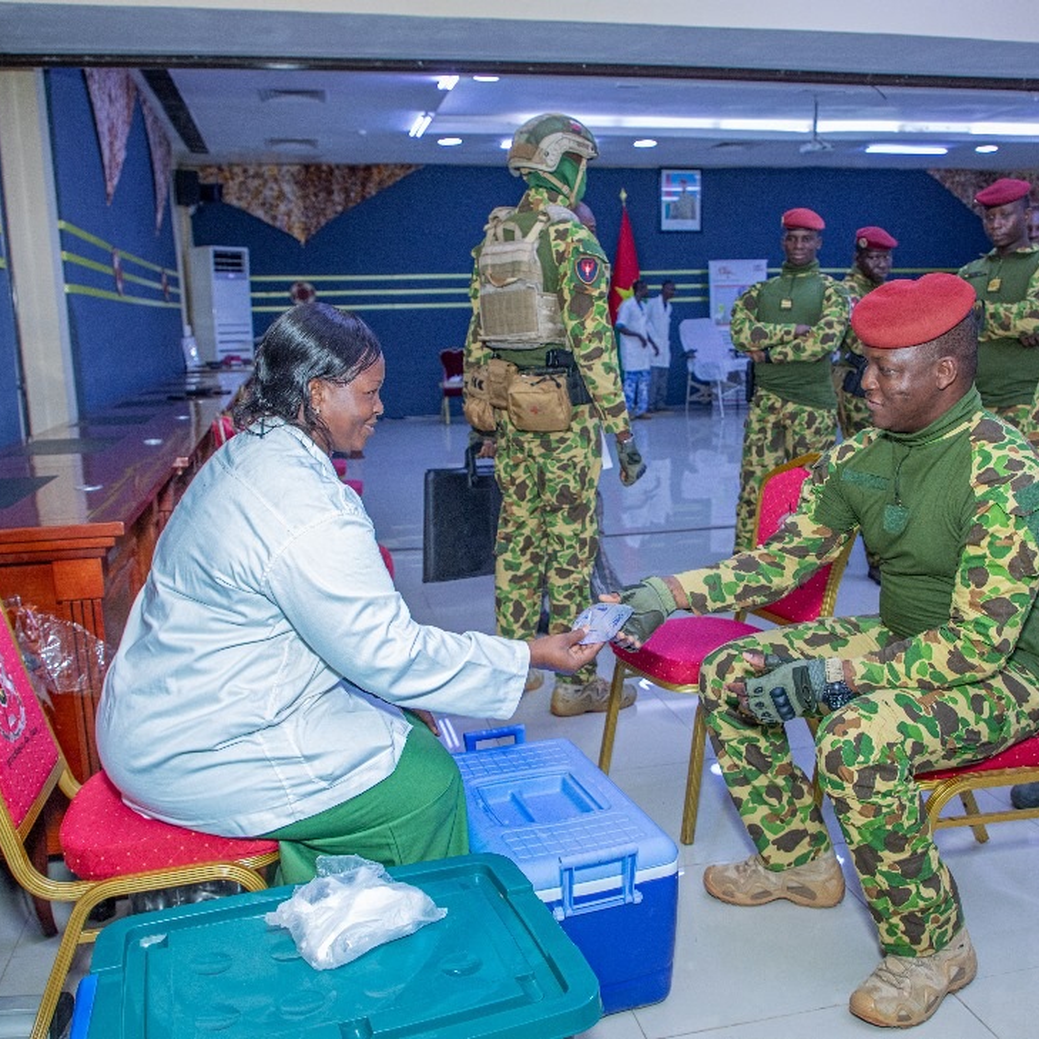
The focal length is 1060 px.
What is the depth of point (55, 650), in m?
2.195
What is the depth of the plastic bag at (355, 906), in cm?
119.3
